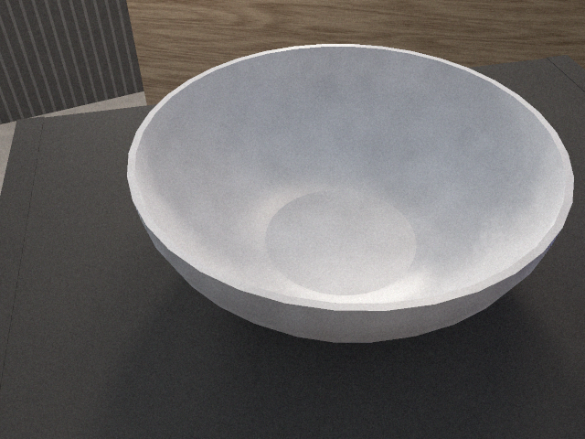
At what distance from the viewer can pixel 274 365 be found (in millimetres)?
241

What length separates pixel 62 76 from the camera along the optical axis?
275.6 cm

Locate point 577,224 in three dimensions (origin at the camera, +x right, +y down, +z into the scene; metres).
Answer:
(0.141, 0.002, 0.301)

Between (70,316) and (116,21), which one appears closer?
(70,316)

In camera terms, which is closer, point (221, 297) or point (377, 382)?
point (221, 297)

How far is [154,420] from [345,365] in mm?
76

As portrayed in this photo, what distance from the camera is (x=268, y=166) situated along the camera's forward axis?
0.32 meters

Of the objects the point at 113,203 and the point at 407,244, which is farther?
the point at 113,203

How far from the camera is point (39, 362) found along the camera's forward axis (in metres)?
0.24

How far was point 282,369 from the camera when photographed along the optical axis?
0.24 m

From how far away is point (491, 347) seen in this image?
0.25 m

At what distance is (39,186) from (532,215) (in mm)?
248

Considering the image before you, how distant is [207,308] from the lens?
0.863 ft

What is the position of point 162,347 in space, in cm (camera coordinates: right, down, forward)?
(-5.3, 5.2, 24.8)

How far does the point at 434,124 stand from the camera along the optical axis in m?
0.31

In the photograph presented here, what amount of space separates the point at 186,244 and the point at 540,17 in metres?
0.70

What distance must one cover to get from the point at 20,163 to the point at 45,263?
86 mm
